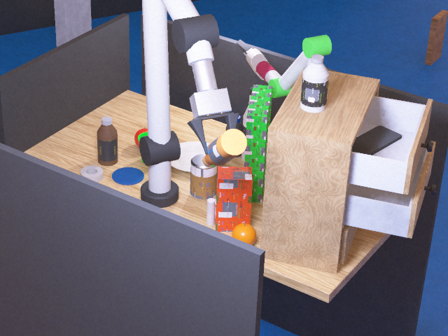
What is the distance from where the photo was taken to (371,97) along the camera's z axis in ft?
8.500

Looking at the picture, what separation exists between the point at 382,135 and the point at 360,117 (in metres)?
0.172

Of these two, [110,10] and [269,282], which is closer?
[269,282]

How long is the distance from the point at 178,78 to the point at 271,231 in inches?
38.03

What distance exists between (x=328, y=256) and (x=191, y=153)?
0.663 m

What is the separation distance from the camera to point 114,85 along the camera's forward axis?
10.900 ft

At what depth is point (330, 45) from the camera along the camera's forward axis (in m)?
2.721

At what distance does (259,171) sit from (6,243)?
71.0 cm

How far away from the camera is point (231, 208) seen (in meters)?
2.685

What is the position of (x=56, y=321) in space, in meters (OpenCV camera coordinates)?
(-0.415, 0.380, 2.541)

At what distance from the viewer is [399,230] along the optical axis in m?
2.489

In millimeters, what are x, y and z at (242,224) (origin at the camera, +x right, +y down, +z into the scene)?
(48, 146, 2654)

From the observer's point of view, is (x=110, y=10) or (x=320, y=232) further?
(x=110, y=10)

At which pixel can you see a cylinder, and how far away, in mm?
[211,212], 2719 mm

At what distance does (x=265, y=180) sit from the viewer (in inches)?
98.74

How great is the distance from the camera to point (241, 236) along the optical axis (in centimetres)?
263.1

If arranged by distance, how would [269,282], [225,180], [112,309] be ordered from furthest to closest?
[269,282] > [225,180] > [112,309]

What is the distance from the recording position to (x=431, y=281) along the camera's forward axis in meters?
3.879
